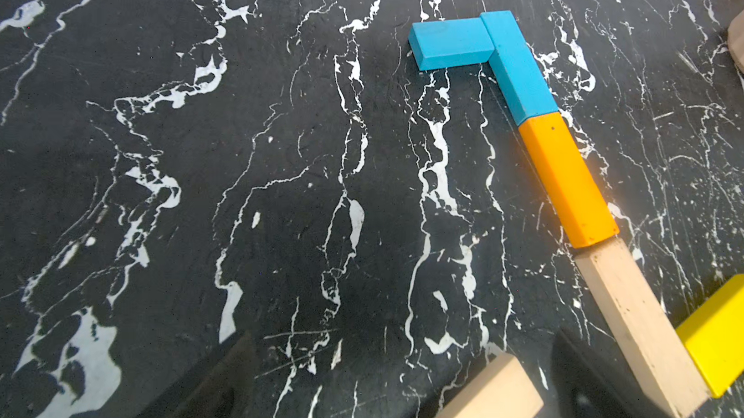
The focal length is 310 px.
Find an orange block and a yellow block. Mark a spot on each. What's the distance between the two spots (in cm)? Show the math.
Orange block: pixel (575, 196), depth ≈ 19.8 cm
Yellow block: pixel (724, 334), depth ≈ 18.4 cm
Difference across the image ≈ 11.2 cm
Depth difference = 19.8 − 18.4 = 1.4 cm
Straight-line distance = √(difference across the image² + depth difference²) = √(11.2² + 1.4²) = 11.3 cm
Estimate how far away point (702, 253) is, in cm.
22.1
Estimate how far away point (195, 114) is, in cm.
18.0
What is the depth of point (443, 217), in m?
0.19
